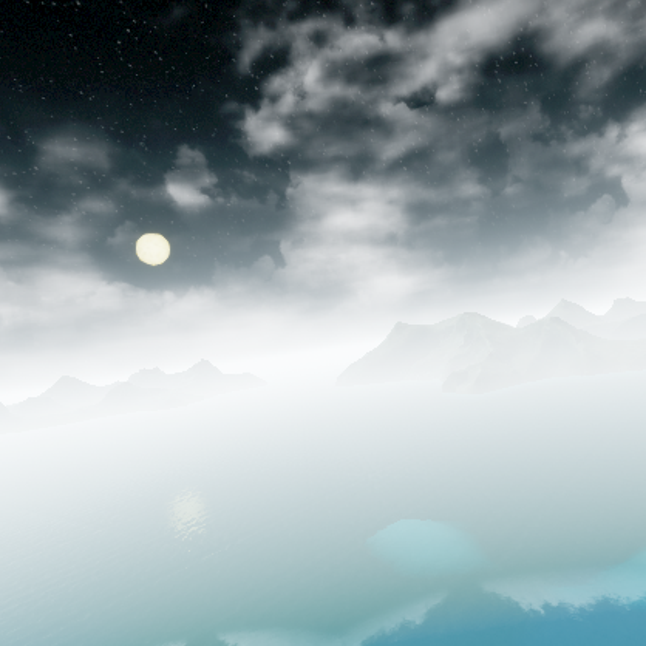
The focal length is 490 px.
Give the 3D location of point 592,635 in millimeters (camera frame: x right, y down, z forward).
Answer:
(36650, 42411, 61772)

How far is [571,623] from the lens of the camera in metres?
64.0

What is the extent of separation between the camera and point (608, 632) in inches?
2417

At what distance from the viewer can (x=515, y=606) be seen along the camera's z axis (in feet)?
233

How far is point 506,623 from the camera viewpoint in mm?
69596

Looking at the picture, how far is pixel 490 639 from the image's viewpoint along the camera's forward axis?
225ft

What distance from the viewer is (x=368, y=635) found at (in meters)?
76.0

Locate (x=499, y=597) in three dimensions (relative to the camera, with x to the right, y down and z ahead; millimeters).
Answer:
(28428, 43643, 74089)

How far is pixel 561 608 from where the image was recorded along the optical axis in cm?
6636

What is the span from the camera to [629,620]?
61208 millimetres

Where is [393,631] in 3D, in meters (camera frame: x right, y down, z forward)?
(11.77, 49.30, 76.08)

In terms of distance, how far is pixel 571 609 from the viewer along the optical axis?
65571 mm
